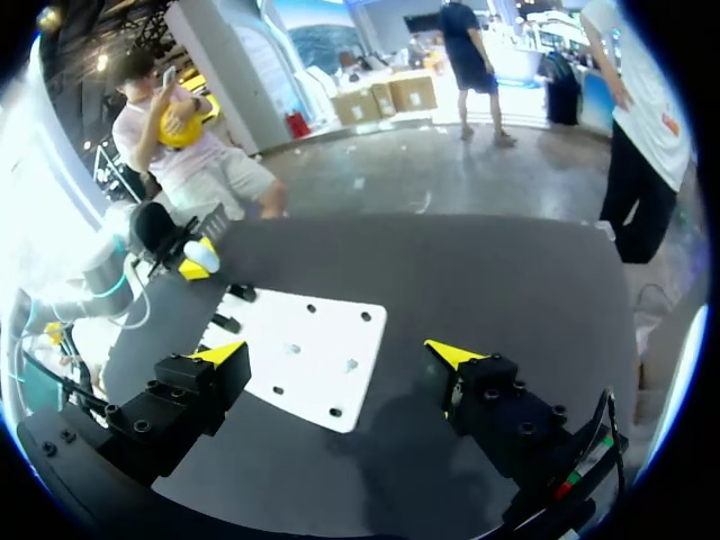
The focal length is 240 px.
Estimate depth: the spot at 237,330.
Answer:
33.7cm
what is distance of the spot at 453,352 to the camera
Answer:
8.9cm
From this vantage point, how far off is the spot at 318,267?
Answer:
38.1cm
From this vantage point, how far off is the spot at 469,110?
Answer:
216.6cm
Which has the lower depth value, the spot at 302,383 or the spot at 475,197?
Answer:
the spot at 302,383
